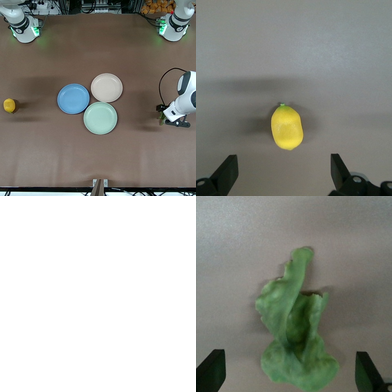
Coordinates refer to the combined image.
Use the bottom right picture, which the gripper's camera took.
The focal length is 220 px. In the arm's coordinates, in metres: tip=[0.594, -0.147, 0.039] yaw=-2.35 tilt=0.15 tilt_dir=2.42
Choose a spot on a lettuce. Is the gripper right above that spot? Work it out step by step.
Lettuce: at (294, 327)
Spot straight below the gripper: (292, 347)
Gap right in the image ≈ 0.003 m
Gap up in the image ≈ 0.016 m
Image right, in the arm's axes = (cos(yaw), sin(yaw)) = (cos(-2.35), sin(-2.35)) = (-0.703, -0.711)
Image up, in the arm's axes = (-sin(yaw), cos(yaw)) = (0.711, -0.703)
Move = gap right × image right + gap up × image up = 0.003 × (-0.703, -0.711) + 0.016 × (0.711, -0.703) = (0.009, -0.013) m
New position = tip + move = (0.594, -0.147) + (0.009, -0.013) = (0.603, -0.160) m
Length of the move = √(0.009² + (-0.013)²) = 0.016 m
Lined up (within 0.02 m)? 0.016 < 0.02, so yes
